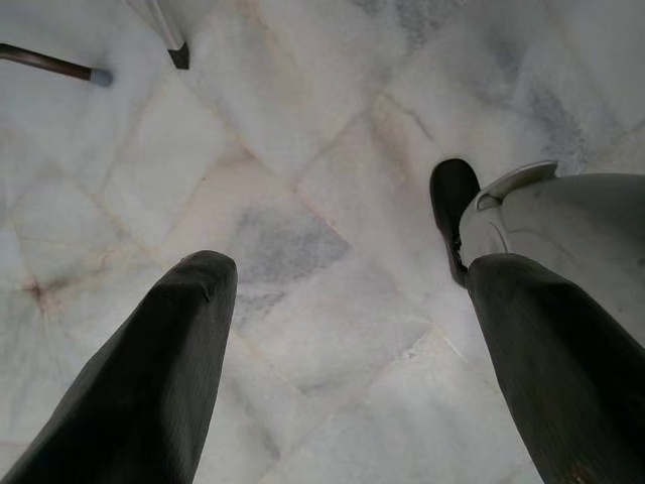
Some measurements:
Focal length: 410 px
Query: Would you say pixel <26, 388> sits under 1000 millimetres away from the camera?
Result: yep
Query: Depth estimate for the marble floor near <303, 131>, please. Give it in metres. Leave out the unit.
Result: 0.612
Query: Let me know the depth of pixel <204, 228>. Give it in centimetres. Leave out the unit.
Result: 65.9
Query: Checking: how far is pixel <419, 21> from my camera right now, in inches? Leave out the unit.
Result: 22.2
